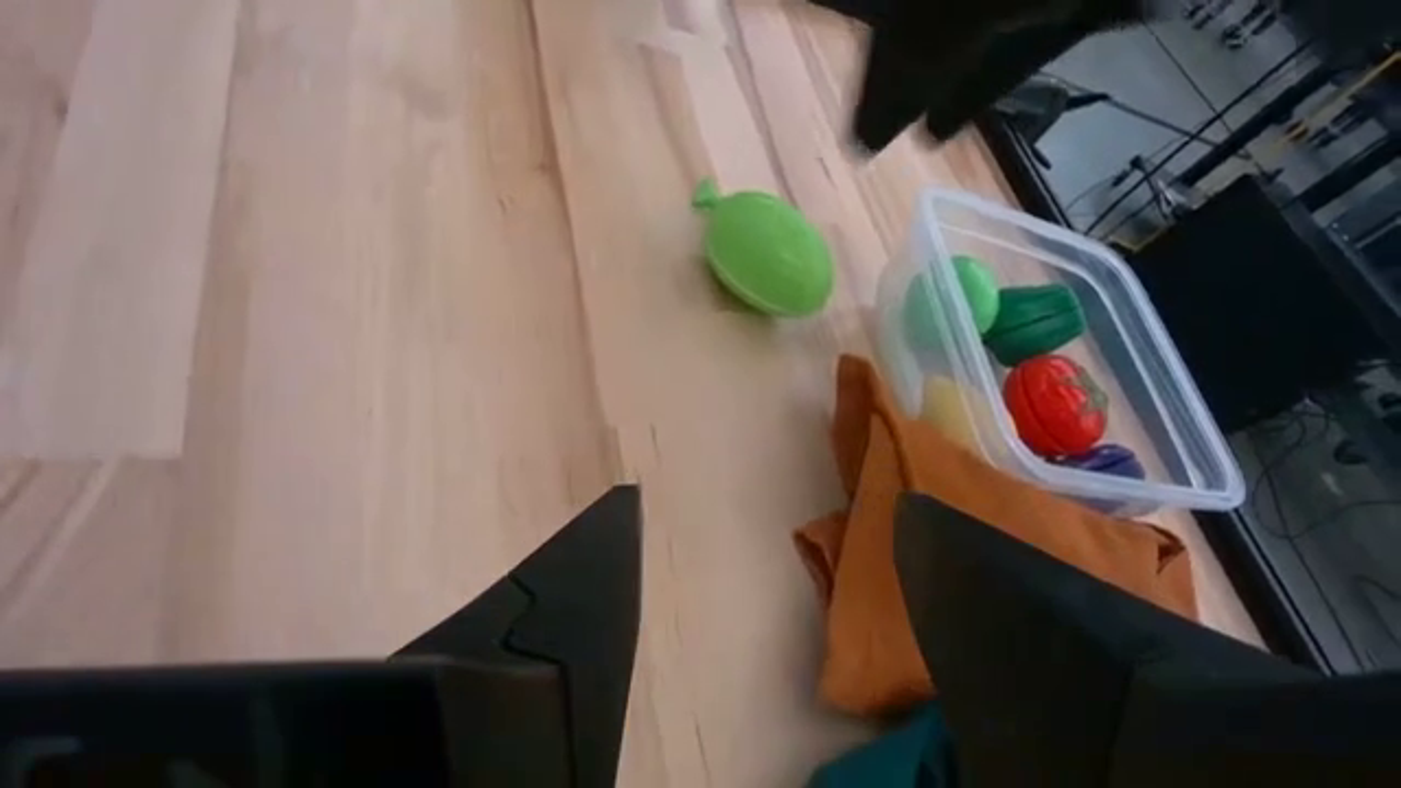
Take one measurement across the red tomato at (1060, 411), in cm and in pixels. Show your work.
Actual span ≈ 5.2 cm
Edges: (1038, 358), (1077, 451)
Span in the image = √((1077 - 1038)² + (451 - 358)²) = 101 px
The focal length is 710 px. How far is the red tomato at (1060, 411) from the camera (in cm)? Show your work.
Depth = focal length · actual span / span in the image = 710 · 5.2 / 101 = 36.6 cm
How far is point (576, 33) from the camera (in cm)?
41.4
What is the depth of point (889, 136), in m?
0.22
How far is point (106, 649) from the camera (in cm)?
18.4
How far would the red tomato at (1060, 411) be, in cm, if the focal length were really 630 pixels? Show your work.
Depth = focal length · actual span / span in the image = 630 · 5.2 / 101 = 32.4 cm
